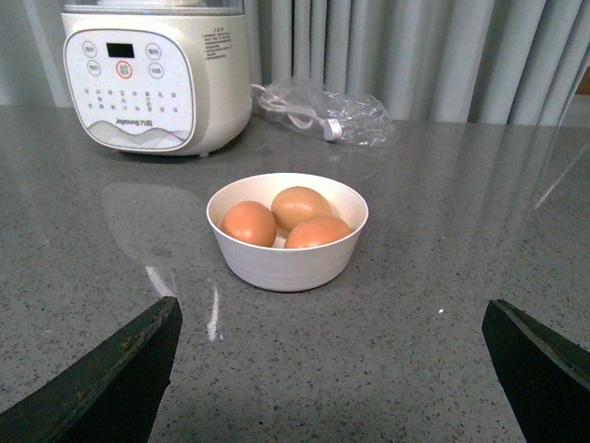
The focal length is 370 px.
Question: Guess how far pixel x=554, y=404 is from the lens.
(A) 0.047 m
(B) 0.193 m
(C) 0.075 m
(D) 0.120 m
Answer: C

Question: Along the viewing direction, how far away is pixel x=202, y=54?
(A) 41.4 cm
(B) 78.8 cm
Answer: A

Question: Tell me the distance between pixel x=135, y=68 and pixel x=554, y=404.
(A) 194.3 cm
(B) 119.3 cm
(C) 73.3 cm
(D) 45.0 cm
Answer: D

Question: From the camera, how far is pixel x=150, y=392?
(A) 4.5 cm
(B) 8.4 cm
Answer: B

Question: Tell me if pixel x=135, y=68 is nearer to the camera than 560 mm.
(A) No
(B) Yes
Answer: B

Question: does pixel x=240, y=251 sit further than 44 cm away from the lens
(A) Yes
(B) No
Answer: B

